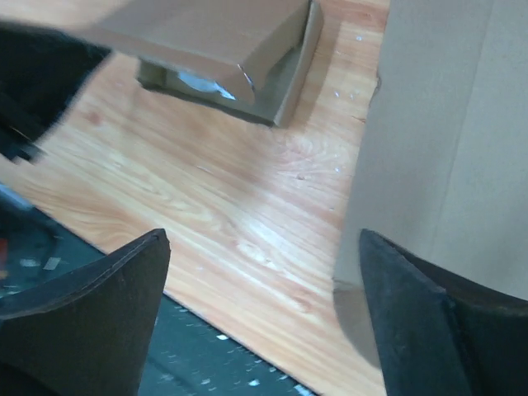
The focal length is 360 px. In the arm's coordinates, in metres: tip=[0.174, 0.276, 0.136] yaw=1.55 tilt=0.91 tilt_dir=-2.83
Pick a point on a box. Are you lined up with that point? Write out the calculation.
Box: at (223, 51)
Spot straight below the gripper: (321, 215)
Error right in the image ≈ -0.034 m
Error up in the image ≈ 0.097 m
Image right, in the arm's axes = (cos(yaw), sin(yaw)) = (cos(1.55), sin(1.55)) = (0.021, 1.000)
Image up, in the arm's axes = (-sin(yaw), cos(yaw)) = (-1.000, 0.021)
Move = error right × image right + error up × image up = -0.034 × (0.021, 1.000) + 0.097 × (-1.000, 0.021) = (-0.098, -0.032) m
Goal = tip + move = (0.174, 0.276) + (-0.098, -0.032) = (0.076, 0.244) m
Length of the move = √((-0.098)² + (-0.032)²) = 0.103 m
Lined up (within 0.02 m)? 0.103 ≥ 0.02, so no
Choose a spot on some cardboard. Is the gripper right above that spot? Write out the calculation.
Cardboard: at (483, 183)
Spot straight below the gripper: (321, 215)
Error right in the image ≈ 0.104 m
Error up in the image ≈ 0.023 m
Image right, in the arm's axes = (cos(yaw), sin(yaw)) = (cos(1.55), sin(1.55)) = (0.021, 1.000)
Image up, in the arm's axes = (-sin(yaw), cos(yaw)) = (-1.000, 0.021)
Move = error right × image right + error up × image up = 0.104 × (0.021, 1.000) + 0.023 × (-1.000, 0.021) = (-0.021, 0.104) m
Goal = tip + move = (0.174, 0.276) + (-0.021, 0.104) = (0.153, 0.380) m
Length of the move = √((-0.021)² + 0.104²) = 0.106 m
Lined up (within 0.02 m)? 0.106 ≥ 0.02, so no
